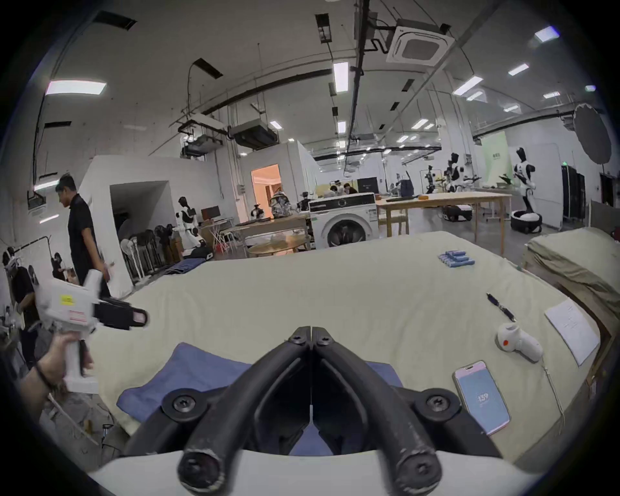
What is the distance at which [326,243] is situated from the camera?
169.4 cm

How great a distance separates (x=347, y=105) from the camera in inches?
274.85

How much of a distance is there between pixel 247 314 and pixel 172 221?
543.4cm

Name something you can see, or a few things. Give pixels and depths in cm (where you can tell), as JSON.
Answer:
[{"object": "pen", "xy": [501, 307]}, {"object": "paper sheet", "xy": [573, 331]}, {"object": "phone", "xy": [480, 395]}, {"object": "shirt", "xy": [194, 373], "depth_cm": 31.9}]

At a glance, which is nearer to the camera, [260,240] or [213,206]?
[260,240]

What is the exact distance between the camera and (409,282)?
1.839ft

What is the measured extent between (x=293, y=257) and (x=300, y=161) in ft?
19.63

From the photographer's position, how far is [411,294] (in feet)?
1.62

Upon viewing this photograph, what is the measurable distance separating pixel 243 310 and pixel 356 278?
0.43 meters

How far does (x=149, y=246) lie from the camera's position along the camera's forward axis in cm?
383.3

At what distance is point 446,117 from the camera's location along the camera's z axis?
161.02 inches

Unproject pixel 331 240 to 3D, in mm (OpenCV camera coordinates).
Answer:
(203, -75, 1699)

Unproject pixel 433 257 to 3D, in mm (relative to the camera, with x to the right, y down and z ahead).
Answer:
(541, 43, 690)

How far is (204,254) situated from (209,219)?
198.2 cm

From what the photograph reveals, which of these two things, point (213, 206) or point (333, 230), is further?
point (213, 206)

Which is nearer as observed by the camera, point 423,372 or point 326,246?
point 423,372

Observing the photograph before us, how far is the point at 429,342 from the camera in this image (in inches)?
12.24

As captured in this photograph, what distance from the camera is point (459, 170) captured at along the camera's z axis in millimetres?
2906
